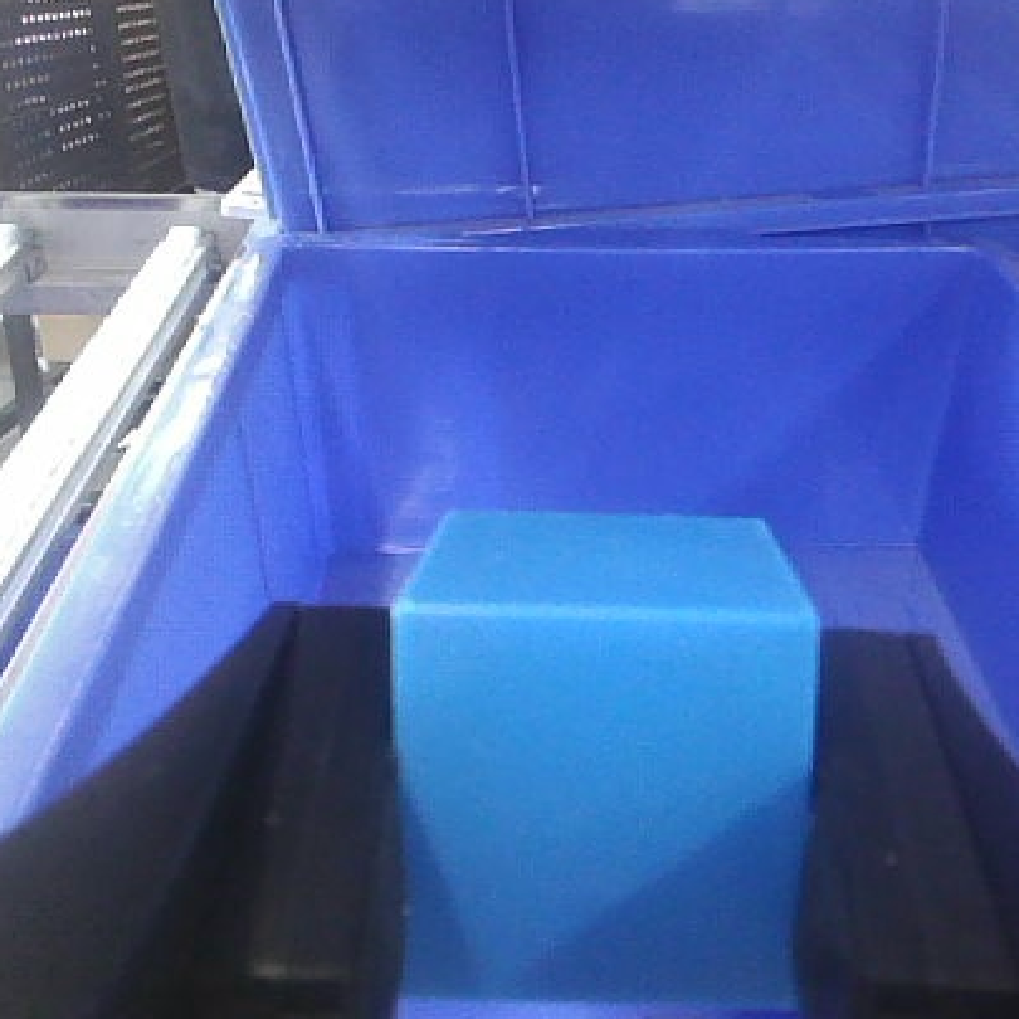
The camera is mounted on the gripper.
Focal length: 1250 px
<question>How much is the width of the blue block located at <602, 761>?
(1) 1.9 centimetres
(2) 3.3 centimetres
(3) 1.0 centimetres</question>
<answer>(2)</answer>
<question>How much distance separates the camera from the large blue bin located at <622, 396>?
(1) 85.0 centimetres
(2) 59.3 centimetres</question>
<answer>(2)</answer>
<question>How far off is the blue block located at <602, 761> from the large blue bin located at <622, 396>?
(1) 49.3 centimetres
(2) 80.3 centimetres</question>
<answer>(1)</answer>
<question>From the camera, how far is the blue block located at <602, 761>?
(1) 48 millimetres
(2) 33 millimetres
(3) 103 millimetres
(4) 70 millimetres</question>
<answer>(3)</answer>
